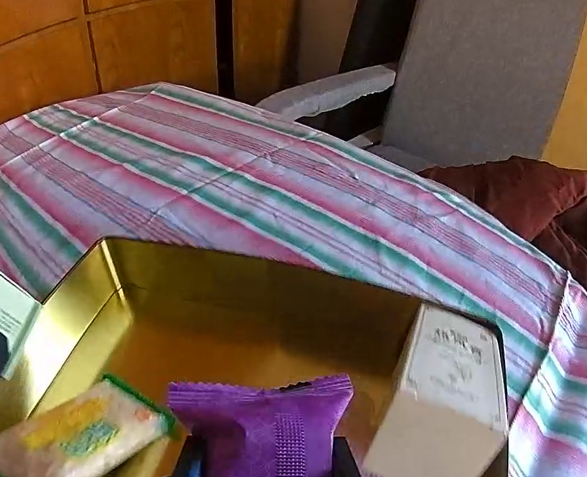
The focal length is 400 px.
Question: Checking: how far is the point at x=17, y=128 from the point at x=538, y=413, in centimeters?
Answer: Estimated: 84.3 centimeters.

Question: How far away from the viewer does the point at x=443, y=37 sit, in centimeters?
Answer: Maybe 80.1 centimeters.

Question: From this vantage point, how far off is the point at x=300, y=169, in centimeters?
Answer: Close to 44.3 centimeters.

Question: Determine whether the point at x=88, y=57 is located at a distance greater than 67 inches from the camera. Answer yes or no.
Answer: no

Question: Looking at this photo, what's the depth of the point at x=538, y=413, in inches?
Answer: The camera is 9.0 inches from the point at x=538, y=413.

